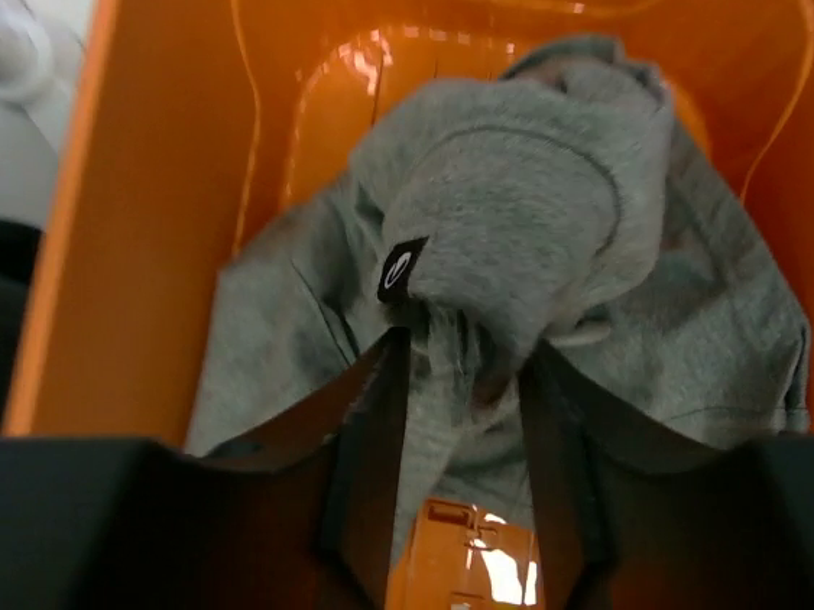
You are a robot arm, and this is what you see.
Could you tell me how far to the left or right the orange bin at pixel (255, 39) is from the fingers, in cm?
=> Left: 9.9 cm.
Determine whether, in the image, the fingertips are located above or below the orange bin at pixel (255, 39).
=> Below.
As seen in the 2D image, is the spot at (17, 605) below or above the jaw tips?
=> Below.
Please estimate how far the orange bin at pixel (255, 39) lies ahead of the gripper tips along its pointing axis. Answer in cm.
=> 17.4 cm.
